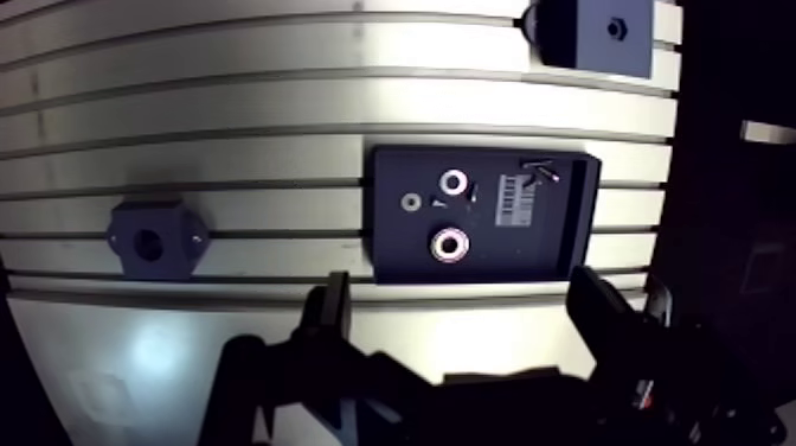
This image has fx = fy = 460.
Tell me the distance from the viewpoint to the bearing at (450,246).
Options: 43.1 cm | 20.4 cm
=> 43.1 cm
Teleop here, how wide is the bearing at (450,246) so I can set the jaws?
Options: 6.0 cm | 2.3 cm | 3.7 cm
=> 3.7 cm
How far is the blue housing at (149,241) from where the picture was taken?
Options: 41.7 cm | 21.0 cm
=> 41.7 cm
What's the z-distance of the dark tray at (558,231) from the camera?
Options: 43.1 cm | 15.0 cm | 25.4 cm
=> 43.1 cm
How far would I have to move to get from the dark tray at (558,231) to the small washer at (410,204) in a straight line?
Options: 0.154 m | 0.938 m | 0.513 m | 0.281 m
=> 0.154 m
